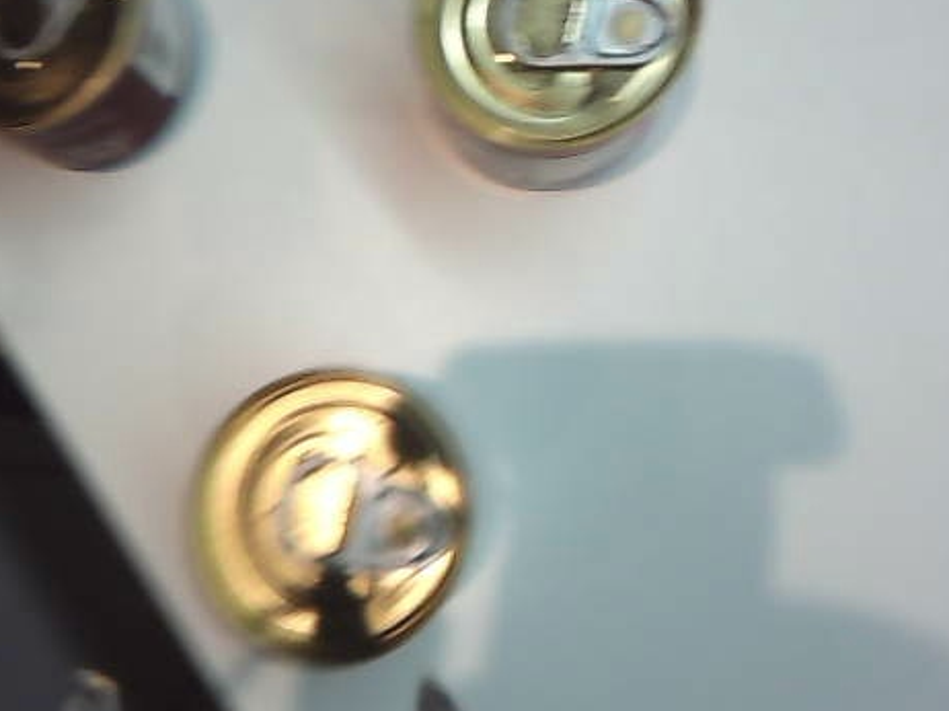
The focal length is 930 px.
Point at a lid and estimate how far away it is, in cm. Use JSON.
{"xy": [331, 522], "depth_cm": 18.1}
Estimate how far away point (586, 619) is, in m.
0.205
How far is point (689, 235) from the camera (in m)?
0.210
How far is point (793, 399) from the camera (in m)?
0.203
